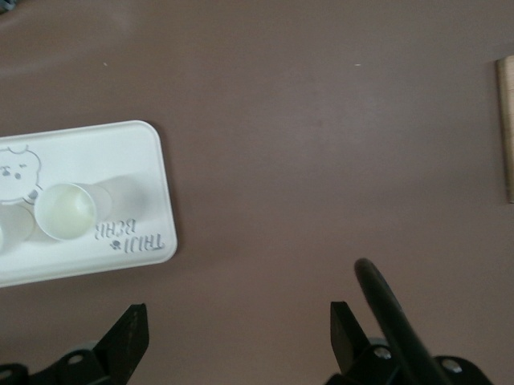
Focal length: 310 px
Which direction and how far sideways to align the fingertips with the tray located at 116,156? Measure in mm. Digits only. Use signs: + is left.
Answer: 202
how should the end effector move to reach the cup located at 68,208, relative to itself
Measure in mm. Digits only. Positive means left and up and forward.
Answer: [262, 5, 288]
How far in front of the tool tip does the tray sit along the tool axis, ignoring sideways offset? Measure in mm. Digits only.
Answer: 319
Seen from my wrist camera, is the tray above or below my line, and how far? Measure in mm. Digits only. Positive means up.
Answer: 80
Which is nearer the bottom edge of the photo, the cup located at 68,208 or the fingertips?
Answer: the fingertips
